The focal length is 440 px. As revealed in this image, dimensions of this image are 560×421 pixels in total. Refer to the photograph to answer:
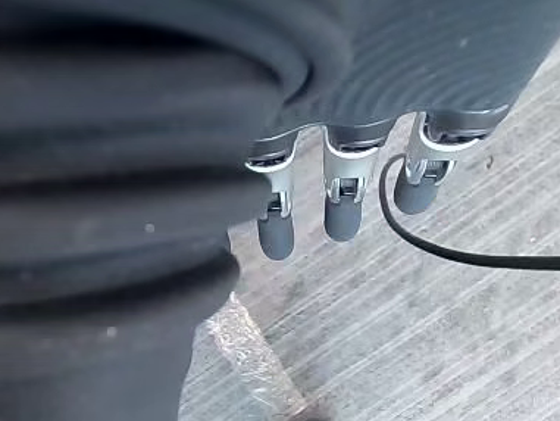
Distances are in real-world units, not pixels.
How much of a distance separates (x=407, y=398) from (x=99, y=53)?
2.197 feet

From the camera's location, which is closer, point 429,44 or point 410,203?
point 429,44

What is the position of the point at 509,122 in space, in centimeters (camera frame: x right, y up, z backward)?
(30.2, 11.1, -66.3)

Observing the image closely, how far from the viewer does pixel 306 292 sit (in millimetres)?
606

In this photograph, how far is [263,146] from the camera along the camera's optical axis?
126 millimetres

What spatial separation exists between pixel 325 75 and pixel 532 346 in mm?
710

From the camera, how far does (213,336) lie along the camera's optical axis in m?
0.583

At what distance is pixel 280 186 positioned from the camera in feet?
0.540

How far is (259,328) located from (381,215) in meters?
0.226

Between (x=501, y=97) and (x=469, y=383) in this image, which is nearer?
(x=501, y=97)

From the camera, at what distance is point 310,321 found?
23.79 inches

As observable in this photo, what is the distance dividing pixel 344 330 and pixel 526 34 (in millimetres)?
565

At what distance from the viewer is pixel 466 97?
0.104 meters

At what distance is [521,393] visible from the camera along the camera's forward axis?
2.117 ft

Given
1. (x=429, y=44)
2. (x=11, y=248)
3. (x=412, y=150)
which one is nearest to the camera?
(x=11, y=248)

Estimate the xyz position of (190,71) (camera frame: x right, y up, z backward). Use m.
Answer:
(-0.009, 0.014, -0.048)

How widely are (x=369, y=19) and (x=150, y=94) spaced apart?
37 mm

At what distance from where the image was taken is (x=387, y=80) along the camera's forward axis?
0.091m

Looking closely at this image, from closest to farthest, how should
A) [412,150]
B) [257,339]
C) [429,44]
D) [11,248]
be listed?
[11,248] → [429,44] → [412,150] → [257,339]

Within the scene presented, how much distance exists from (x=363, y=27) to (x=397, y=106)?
3.8 cm

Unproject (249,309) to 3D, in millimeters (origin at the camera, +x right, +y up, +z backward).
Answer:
(-41, -135, -593)

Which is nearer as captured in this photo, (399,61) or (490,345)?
(399,61)

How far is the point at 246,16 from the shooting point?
0.162 ft
